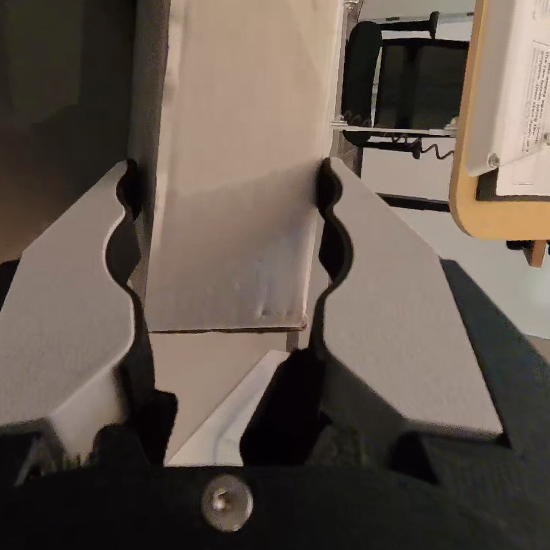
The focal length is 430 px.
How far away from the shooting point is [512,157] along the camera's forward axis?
0.401 metres

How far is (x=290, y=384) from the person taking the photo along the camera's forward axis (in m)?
0.240

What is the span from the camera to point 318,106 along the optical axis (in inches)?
4.74

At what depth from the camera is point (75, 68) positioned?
0.160 meters

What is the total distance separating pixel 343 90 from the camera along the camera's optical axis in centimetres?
172.2

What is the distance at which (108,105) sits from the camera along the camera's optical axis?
0.183m

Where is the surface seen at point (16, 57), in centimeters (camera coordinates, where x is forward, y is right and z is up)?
(13.5, -9.3, 7.9)

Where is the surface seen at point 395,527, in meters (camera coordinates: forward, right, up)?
(0.055, 0.013, -0.027)

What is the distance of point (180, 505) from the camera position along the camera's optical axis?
53 millimetres

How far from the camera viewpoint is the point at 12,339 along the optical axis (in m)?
0.071

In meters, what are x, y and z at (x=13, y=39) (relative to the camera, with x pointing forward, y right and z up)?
(0.133, -0.093, 0.084)

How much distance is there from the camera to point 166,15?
9.9 centimetres
